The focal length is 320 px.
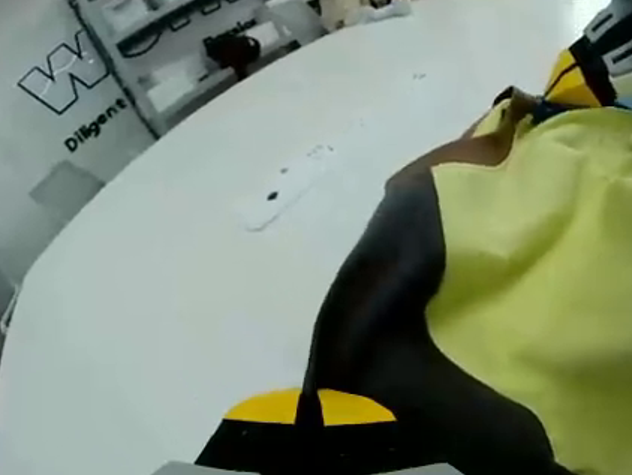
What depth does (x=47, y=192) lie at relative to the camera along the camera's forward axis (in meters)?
1.132

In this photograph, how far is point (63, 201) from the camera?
1.194 m

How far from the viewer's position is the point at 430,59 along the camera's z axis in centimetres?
35.5

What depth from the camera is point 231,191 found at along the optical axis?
0.287 m

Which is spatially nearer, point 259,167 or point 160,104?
point 259,167

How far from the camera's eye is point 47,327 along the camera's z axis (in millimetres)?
280

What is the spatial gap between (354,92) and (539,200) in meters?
0.285

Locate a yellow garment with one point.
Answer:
(602, 265)

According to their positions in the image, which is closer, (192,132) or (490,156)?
(490,156)

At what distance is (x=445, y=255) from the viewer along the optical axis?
111 millimetres

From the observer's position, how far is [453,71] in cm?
30.1

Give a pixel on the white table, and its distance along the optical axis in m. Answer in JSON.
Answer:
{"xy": [169, 327], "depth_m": 0.188}

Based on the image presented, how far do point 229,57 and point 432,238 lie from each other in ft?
6.499

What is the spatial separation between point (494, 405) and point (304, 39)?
5.256ft

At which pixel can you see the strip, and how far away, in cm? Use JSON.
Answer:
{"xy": [288, 183], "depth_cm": 25.2}

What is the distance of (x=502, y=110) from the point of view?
17.0 centimetres

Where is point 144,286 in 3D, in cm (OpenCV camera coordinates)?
(-14.3, 4.0, 23.5)

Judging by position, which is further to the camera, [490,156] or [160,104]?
[160,104]

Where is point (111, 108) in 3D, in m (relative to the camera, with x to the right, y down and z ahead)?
(-1.442, -0.932, 1.783)

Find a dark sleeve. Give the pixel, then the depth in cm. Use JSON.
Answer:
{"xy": [400, 327], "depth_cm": 11.1}

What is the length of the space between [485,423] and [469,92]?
0.277 meters
